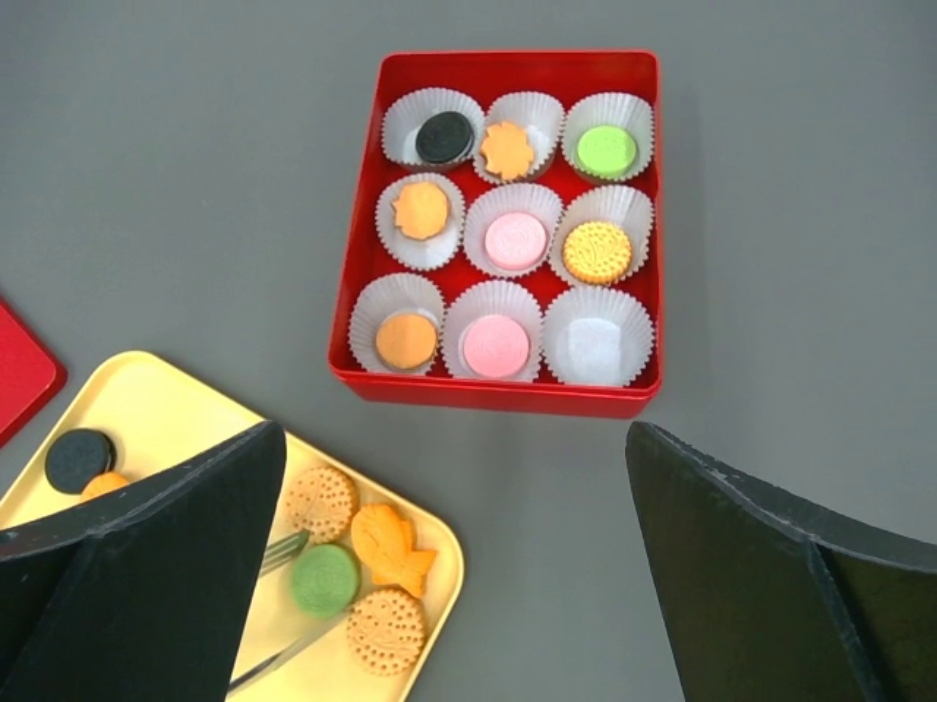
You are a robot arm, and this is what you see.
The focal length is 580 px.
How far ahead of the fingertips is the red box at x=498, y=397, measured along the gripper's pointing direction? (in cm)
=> 13.1
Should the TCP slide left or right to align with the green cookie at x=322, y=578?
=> left
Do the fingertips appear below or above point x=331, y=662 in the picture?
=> Above.
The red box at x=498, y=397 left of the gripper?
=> No.
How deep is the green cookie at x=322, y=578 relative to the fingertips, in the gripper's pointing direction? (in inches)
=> 1.7
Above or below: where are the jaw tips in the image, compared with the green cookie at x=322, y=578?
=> Above.
